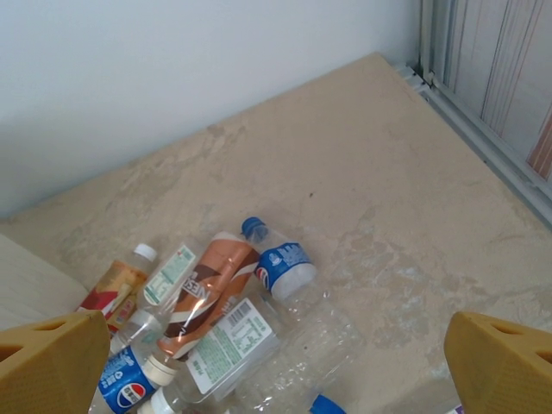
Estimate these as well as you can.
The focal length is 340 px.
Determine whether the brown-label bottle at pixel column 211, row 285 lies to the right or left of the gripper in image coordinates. Left
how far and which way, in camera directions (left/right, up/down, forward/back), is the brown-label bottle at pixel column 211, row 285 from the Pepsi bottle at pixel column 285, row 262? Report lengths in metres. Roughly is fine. Left 0.08 m, down 0.02 m, back 0.04 m
